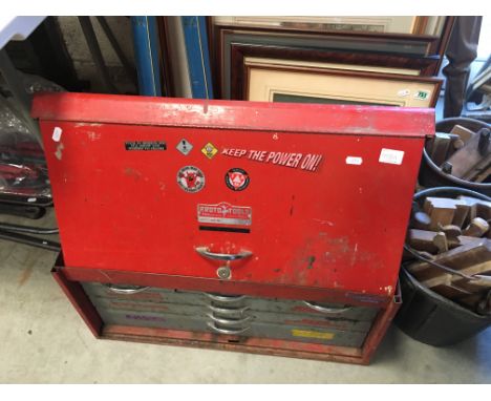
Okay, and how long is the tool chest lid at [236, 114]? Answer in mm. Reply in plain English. Taking its longest dimension, the tool chest lid at [236, 114] measures about 670 mm.
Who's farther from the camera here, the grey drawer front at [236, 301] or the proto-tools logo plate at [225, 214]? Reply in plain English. In this photo, of the grey drawer front at [236, 301] and the proto-tools logo plate at [225, 214], the more distant one is the grey drawer front.
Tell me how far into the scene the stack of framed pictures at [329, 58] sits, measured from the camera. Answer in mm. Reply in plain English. In camera coordinates, the stack of framed pictures at [329, 58] has a depth of 1243 mm.
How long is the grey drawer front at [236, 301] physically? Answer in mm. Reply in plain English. At its longest, the grey drawer front at [236, 301] measures roughly 615 mm.
